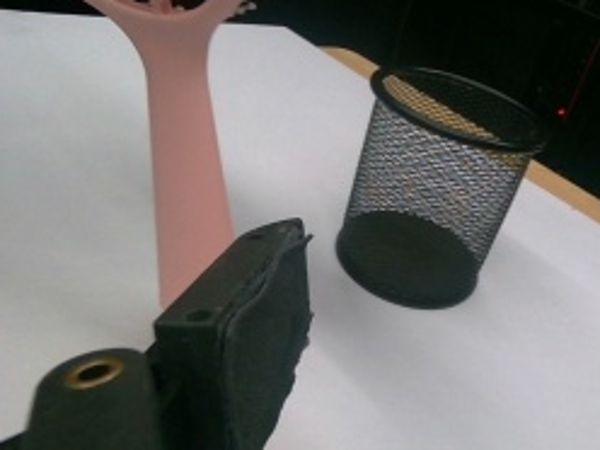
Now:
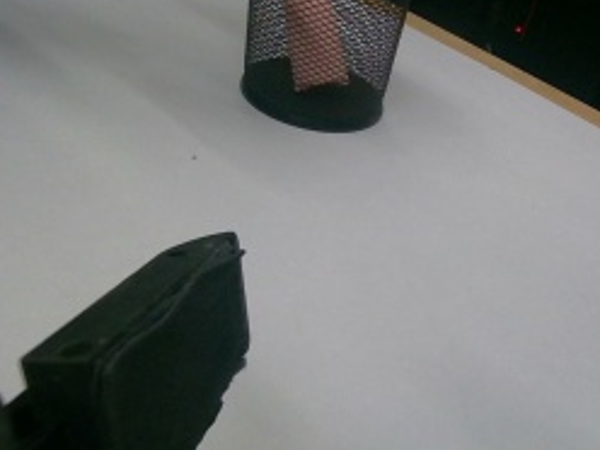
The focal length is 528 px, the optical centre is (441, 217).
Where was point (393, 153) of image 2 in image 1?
[492, 335]
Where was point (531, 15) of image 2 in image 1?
[575, 100]
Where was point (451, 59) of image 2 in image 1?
[531, 194]
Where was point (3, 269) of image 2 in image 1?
out of view
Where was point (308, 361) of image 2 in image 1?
out of view
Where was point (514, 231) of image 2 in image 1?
out of view
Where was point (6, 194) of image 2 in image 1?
hidden
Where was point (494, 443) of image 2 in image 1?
out of view
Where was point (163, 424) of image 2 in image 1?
on the gripper
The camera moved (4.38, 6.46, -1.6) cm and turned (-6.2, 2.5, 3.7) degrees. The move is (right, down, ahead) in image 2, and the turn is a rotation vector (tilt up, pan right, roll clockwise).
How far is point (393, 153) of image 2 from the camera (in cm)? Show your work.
In image 1: (492, 335)
Lens distortion: small
Corrected for the turn = (492, 335) rotated by (6.2, -2.5, -3.7) degrees = (474, 273)
Disparity in y = 273 − 153 = 120 px
Pixels from centre = 273 − 217 = 56 px
Depth = (focal length × move down − pixels from centre × move ahead) ÷ disparity = (528 × 6.46 − 56 × (-1.6)) ÷ 120 = (3410.88 − (-89.6)) ÷ 120 = 3500.48 ÷ 120 = 29.2 cm
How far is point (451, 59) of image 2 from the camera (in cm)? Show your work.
In image 1: (531, 194)
Lens distortion: small
Corrected for the turn = (531, 194) rotated by (6.2, -2.5, -3.7) degrees = (505, 132)
Disparity in y = 132 − 59 = 73 px
Pixels from centre = 132 − 217 = -85 px
Depth = (focal length × move down − pixels from centre × move ahead) ÷ disparity = (528 × 6.46 − (-85) × (-1.6)) ÷ 73 = (3410.88 − 136) ÷ 73 = 3274.88 ÷ 73 = 44.9 cm
